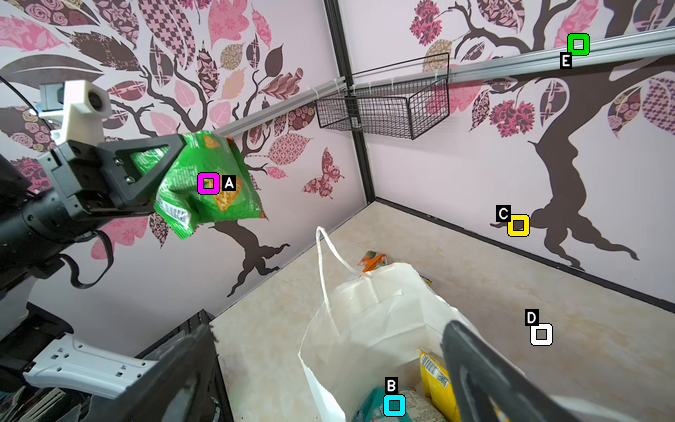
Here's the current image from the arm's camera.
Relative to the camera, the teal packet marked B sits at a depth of 358 mm.
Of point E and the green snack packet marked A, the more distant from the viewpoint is point E.
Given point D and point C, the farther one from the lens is point C.
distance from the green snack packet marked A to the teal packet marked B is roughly 397 mm
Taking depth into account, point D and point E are 475 mm apart.
